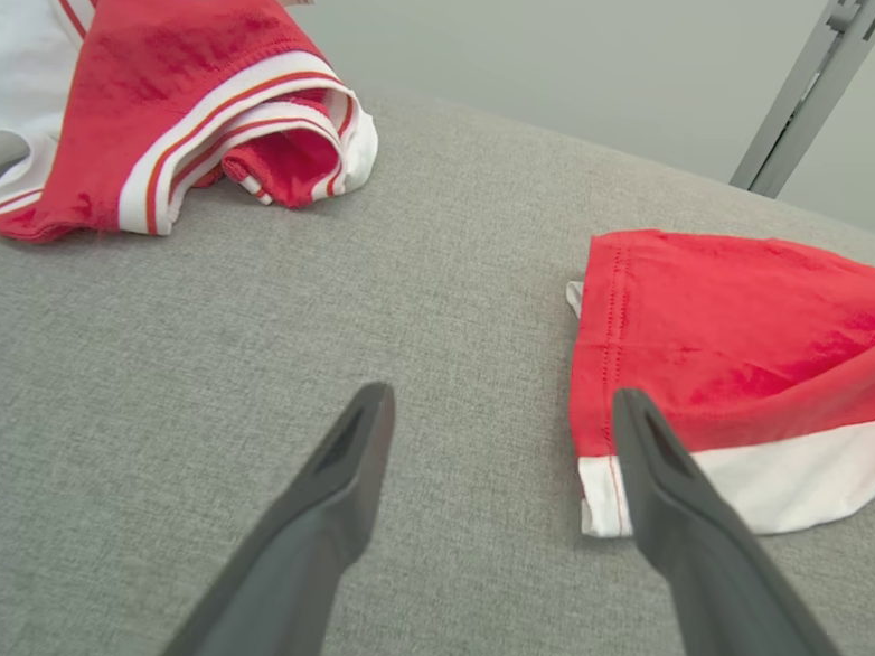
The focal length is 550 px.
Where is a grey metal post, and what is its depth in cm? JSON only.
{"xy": [816, 91], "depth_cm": 69.3}
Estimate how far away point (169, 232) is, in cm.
23.4
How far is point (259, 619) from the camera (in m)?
0.063
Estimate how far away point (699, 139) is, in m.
0.757
